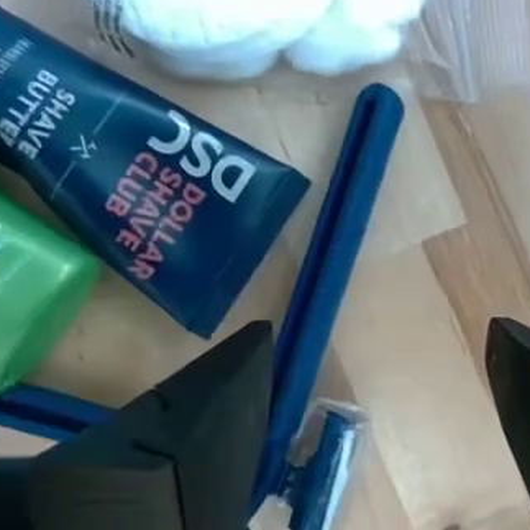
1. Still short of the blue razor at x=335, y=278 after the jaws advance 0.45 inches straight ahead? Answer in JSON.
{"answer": true}
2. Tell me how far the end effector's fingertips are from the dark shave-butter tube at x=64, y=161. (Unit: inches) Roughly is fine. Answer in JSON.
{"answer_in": 3}
